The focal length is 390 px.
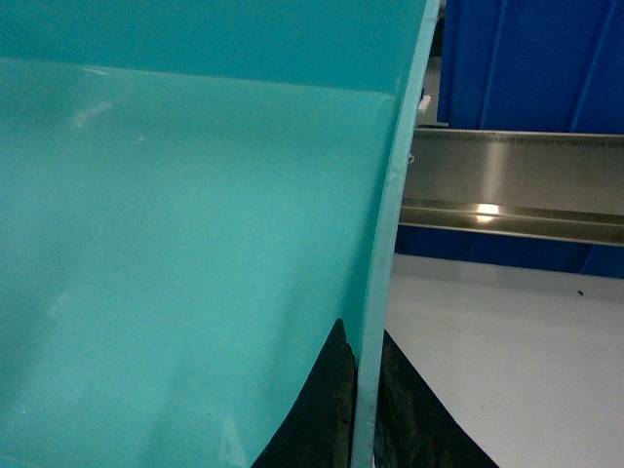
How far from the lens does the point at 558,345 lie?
1.185 feet

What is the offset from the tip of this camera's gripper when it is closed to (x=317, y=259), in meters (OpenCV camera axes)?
(-0.010, -0.014, 0.090)

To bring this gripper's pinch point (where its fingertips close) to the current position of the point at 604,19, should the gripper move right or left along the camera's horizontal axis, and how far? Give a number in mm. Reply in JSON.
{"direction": "right", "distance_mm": 169}

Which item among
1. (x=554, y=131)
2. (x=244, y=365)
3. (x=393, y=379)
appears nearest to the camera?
(x=393, y=379)

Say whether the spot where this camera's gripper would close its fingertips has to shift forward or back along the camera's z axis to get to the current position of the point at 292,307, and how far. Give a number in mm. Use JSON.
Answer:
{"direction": "forward", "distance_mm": 84}

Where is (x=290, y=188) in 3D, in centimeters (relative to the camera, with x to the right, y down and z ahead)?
(-1.6, -2.7, 20.4)

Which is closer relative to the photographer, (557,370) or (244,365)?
(244,365)

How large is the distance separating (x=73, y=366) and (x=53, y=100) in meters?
0.16

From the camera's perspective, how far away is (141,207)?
0.21 m

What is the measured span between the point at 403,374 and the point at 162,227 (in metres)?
0.17

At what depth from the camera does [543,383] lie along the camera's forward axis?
1.103ft

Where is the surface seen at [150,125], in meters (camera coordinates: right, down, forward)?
(-0.097, -0.066, 0.224)

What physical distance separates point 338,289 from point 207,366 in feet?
0.23

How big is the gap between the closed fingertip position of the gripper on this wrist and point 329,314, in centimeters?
8.2

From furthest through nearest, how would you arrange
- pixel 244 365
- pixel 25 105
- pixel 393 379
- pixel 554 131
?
pixel 554 131, pixel 25 105, pixel 244 365, pixel 393 379

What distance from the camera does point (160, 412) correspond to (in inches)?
6.96

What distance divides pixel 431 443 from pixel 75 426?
18.0cm

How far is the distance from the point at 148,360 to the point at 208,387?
33 millimetres

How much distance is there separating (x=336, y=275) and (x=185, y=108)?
13.1 cm

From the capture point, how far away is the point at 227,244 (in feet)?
0.65

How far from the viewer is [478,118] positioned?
0.33 metres

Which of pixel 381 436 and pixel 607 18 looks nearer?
pixel 381 436

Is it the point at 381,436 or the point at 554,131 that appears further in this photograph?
the point at 554,131

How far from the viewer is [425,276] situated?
1.409ft

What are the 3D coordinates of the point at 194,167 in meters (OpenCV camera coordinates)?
(-0.069, -0.040, 0.214)

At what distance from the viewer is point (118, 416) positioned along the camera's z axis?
0.18 meters

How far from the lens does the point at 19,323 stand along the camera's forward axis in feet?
0.64
